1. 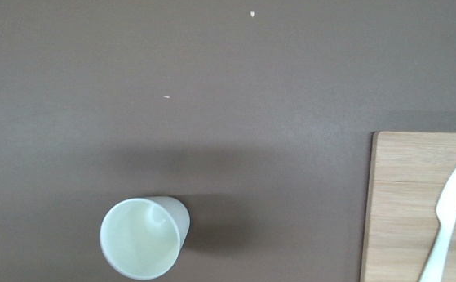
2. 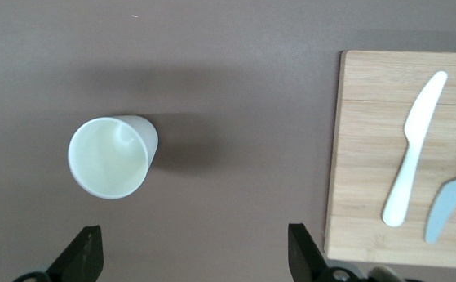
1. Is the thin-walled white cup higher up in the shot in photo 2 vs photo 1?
yes
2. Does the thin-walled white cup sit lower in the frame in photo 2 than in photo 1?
no
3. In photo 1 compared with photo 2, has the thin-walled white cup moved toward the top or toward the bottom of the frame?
toward the bottom
